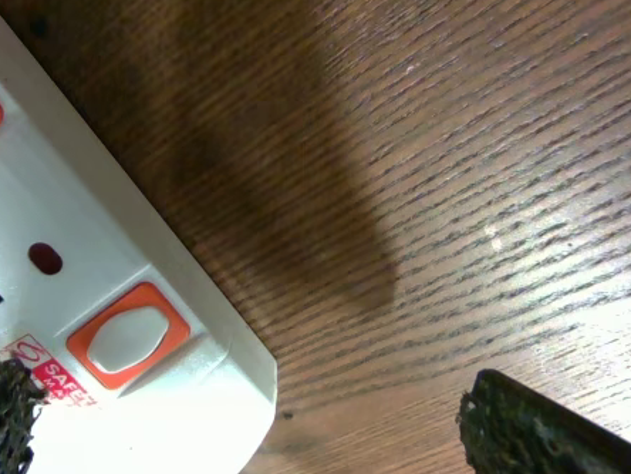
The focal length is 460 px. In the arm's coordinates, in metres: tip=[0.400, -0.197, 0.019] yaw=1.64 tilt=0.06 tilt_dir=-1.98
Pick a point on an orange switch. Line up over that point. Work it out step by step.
Orange switch: pixel (138, 329)
Where the gripper would land: (255, 352)
Error right in the picture ≈ -0.023 m
Error up in the picture ≈ 0.013 m
Picture right, in the arm's axes = (cos(yaw), sin(yaw)) = (cos(1.64), sin(1.64)) = (-0.069, 0.998)
Picture up, in the arm's axes = (-sin(yaw), cos(yaw)) = (-0.998, -0.069)
Move = error right × picture right + error up × picture up = -0.023 × (-0.069, 0.998) + 0.013 × (-0.998, -0.069) = (-0.011, -0.024) m
Target = tip + move = (0.400, -0.197) + (-0.011, -0.024) = (0.389, -0.221) m
Distance to move = √((-0.011)² + (-0.024)²) = 0.026 m
Lined up before the move (within 0.02 m)? 0.026 ≥ 0.02, so no
